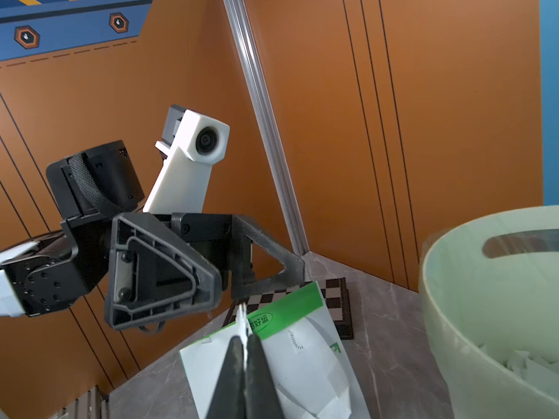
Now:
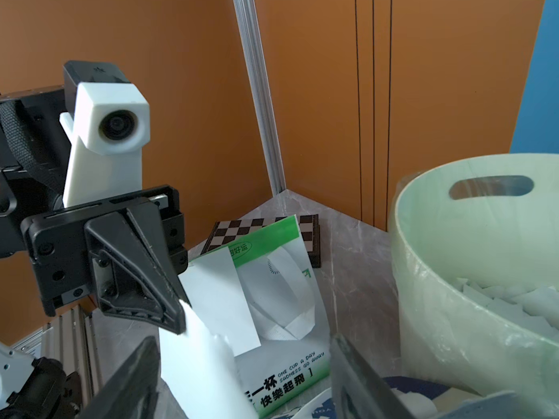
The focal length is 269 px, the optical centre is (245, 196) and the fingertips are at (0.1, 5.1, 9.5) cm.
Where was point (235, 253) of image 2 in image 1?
[255, 326]
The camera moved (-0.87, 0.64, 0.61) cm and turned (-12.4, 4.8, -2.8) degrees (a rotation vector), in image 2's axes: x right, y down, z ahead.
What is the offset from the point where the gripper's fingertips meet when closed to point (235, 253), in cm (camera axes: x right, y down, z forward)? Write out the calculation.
Match in image 1: (255, 326)
Lens distortion: small
Without the rotation = (255, 326) rotated by (12.4, -4.8, 2.8) degrees = (228, 260)
Disparity in x = 228 - 235 = -7 px, too small to triangulate
Depth ≈ 36.1 cm
Right of the camera ≈ -1.3 cm
Down from the camera ≈ 7.2 cm
Offset = (right, down, depth) - fingertips = (-1.3, 7.2, 36.1) - (0.1, 5.1, 9.5) = (-1.4, 2.1, 26.6) cm
Would the fingertips close on that exact spot? no
